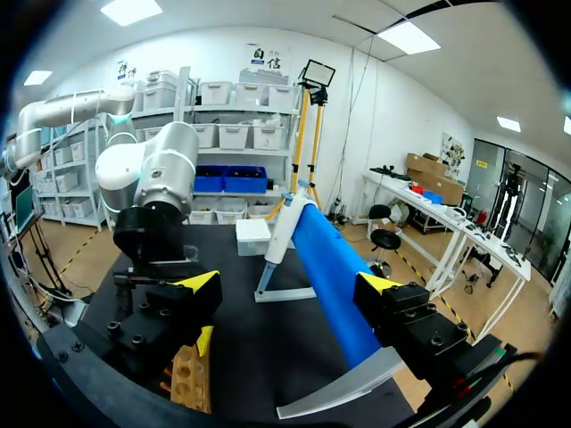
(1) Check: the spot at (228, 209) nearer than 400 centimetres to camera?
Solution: yes
